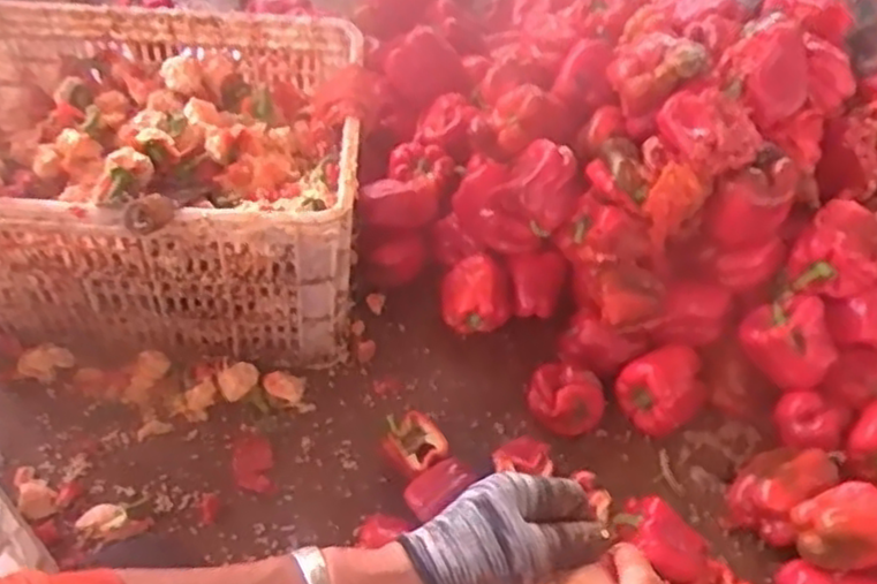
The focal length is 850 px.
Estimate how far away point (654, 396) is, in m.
1.011
